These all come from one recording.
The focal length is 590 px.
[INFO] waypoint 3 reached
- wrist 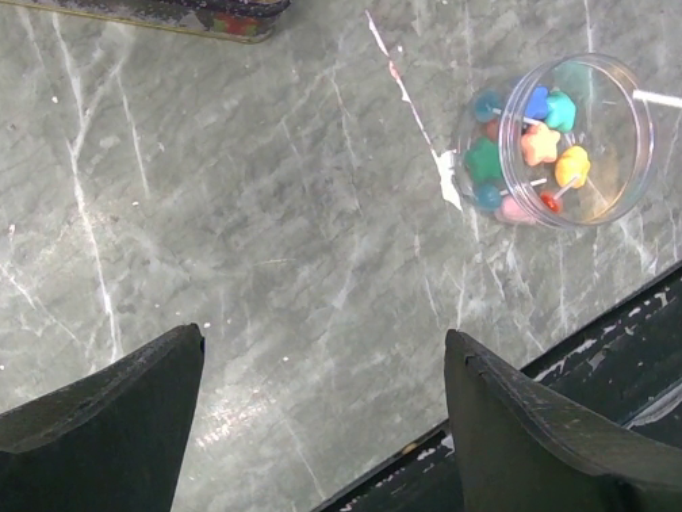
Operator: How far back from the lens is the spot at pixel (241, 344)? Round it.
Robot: ~30 centimetres
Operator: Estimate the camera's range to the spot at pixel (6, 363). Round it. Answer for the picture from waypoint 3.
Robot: ~27 centimetres
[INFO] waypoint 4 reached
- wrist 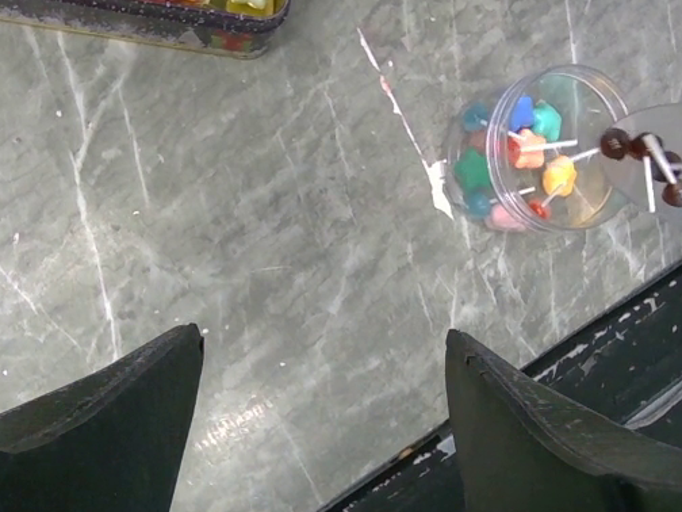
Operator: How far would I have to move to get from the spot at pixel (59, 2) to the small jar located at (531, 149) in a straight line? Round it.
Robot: ~22 centimetres
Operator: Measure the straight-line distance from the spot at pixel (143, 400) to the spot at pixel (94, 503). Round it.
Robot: ~2 centimetres
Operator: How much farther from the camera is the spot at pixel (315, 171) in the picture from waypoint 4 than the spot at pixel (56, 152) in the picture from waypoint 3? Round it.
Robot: 4 centimetres
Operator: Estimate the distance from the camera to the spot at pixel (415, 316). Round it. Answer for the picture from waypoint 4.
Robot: ~33 centimetres
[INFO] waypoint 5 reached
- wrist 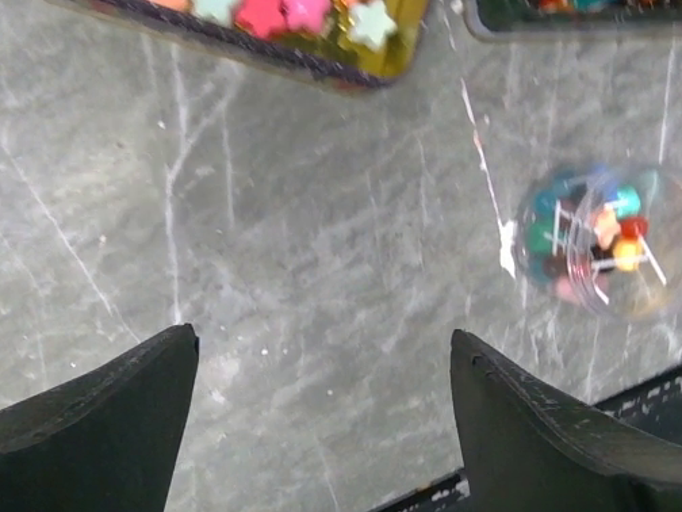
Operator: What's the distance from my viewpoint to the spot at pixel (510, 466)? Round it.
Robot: ~9 centimetres
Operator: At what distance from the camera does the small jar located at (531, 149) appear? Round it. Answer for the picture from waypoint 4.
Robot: ~29 centimetres
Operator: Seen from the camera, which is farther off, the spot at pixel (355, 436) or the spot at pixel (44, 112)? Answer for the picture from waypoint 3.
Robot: The spot at pixel (355, 436)
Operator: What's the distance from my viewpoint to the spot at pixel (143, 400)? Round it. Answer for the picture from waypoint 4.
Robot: ~11 centimetres
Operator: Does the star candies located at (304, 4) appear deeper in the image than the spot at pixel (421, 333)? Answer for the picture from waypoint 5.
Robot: No
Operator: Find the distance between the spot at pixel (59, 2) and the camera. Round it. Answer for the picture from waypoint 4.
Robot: ~24 centimetres
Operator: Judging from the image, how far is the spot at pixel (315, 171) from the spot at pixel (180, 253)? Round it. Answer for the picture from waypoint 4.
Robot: ~8 centimetres
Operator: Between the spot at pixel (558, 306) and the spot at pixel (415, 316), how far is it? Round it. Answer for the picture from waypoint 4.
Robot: ~9 centimetres
